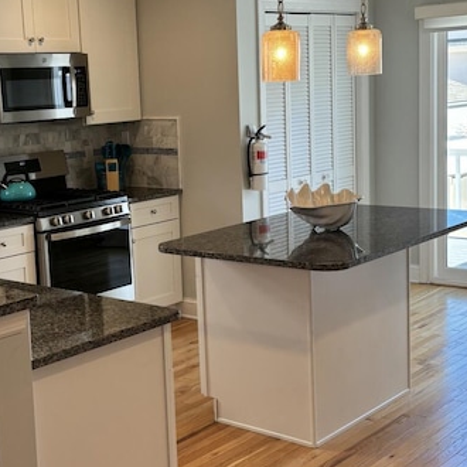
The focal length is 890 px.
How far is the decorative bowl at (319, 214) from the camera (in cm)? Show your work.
Edge pixels: (290, 211), (356, 206)
Real size ≈ 30.2 cm
Size in the image = sqrt((356 - 290)^2 + (211 - 206)^2) = 66 px
Depth = focal length * real size / size in the image = 890 * 30.2 / 66 = 407.2 cm
